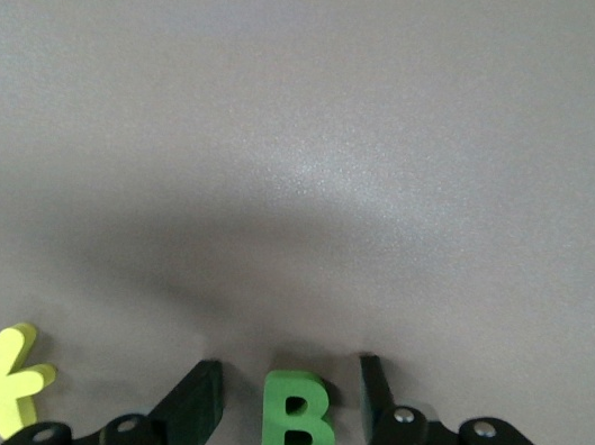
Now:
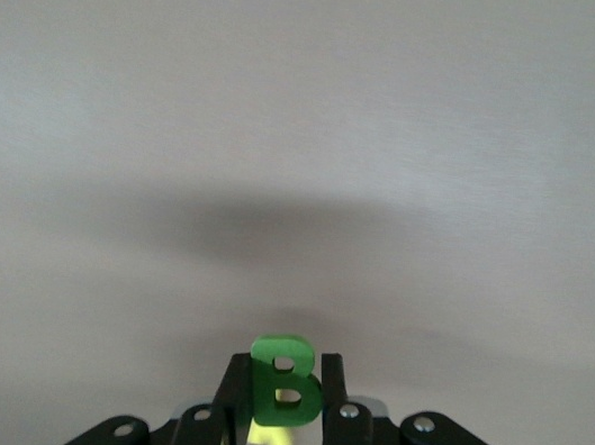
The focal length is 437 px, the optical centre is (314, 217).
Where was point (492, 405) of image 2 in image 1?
hidden
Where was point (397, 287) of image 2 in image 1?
[278, 233]
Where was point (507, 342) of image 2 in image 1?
[417, 341]
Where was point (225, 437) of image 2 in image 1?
on the gripper
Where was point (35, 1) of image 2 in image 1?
out of view
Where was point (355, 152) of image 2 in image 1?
[259, 28]
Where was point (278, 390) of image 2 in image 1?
moved
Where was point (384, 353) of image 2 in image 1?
[239, 326]
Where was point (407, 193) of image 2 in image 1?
[320, 102]
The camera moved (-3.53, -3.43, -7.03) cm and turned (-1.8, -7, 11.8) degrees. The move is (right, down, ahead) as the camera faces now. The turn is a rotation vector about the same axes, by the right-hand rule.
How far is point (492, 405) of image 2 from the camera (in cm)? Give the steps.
Match in image 1: hidden, so can't triangulate
Depth by eye ≈ 22.1 cm
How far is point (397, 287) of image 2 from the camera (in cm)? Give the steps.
Match in image 1: (278, 233)
Lens distortion: small
With the camera's turn undone = (278, 233) rotated by (1.8, 7, -11.8) degrees = (334, 221)
Shift in y = 221 - 287 = -66 px
Pixels from centre = 221 - 217 = 4 px
Depth = (focal length × move down - pixels from centre × move ahead) / shift = (437 × (-3.43) - 4 × (-7.03)) / (-66) = (-1498.91 - (-28.12)) / (-66) = -1470.79 / (-66) = 22.3 cm
